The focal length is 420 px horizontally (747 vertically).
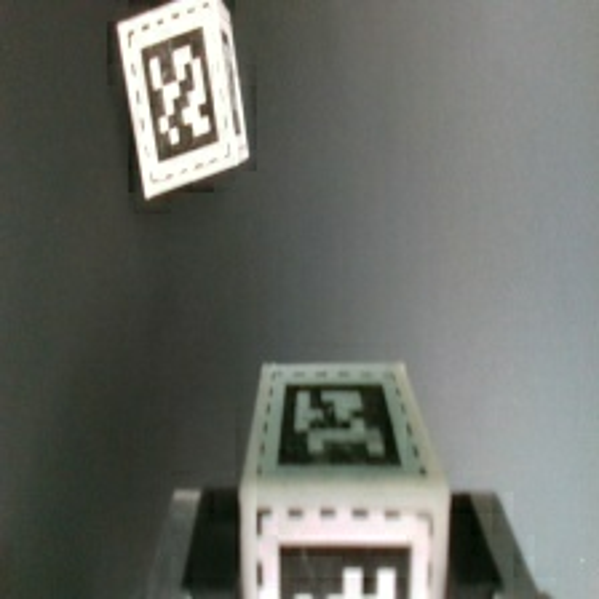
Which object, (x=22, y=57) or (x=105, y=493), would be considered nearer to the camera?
(x=22, y=57)

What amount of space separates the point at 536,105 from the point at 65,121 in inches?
7.14

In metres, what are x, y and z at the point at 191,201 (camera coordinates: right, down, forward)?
(-0.044, -0.021, 0.167)

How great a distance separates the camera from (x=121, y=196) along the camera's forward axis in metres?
0.166

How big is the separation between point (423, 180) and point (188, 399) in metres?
0.108

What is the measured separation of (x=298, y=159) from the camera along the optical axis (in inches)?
6.51

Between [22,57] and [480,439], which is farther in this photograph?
[480,439]

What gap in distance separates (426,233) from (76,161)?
0.138 metres

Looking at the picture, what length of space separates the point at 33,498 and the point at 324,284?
0.134 meters

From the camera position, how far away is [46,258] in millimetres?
168

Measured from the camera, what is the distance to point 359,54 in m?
0.161

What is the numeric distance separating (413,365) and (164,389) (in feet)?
0.340

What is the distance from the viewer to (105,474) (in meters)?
0.180

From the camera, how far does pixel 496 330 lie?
0.575 feet

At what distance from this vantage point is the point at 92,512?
181 mm

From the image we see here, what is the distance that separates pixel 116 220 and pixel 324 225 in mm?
82

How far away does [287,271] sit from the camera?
171 millimetres

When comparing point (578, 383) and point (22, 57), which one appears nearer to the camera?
point (22, 57)

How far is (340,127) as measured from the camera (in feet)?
0.539

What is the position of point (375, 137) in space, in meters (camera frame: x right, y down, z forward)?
(0.028, -0.035, 0.165)

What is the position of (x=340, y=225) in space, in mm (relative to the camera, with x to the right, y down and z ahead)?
(15, -16, 169)
